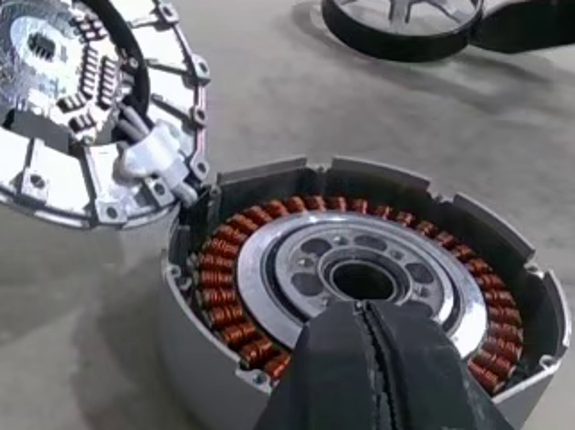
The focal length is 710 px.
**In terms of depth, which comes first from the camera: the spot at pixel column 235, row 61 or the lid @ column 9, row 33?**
The lid @ column 9, row 33

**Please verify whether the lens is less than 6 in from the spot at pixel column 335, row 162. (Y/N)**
N

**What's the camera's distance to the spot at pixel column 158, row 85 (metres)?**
Approx. 0.181 m

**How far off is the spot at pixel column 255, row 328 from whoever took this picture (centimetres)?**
Approx. 14.4 cm

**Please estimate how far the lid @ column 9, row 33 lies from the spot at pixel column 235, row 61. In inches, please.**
Approx. 6.3 in

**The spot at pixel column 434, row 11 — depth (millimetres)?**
Approx. 351 mm

